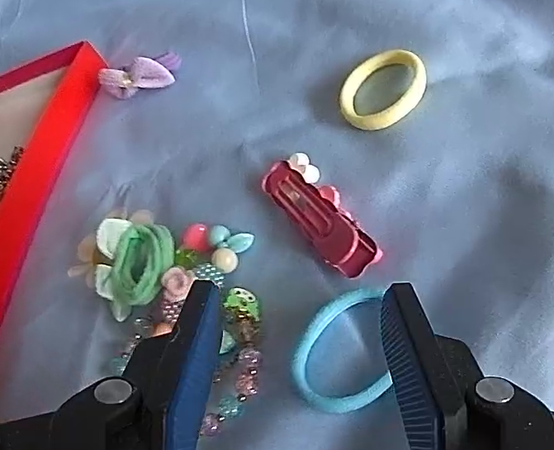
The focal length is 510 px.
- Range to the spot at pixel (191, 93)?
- From where the picture was taken, the spot at pixel (191, 93) is about 260 millimeters away.
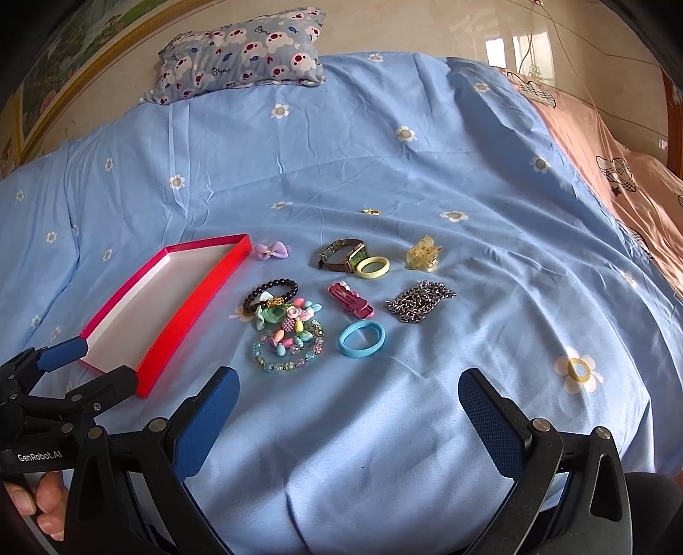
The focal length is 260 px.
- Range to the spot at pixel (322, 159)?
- From where the picture was taken, the spot at pixel (322, 159) is about 550 millimeters away.
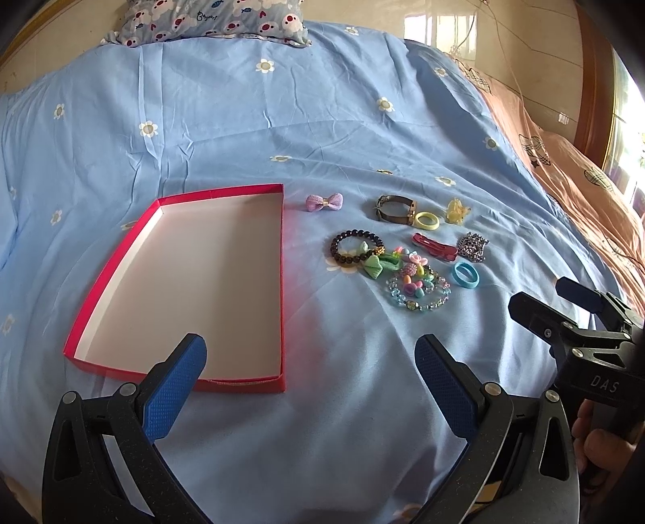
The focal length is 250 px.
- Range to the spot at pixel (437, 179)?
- From where the picture was taken, the spot at pixel (437, 179) is about 427 millimeters away.
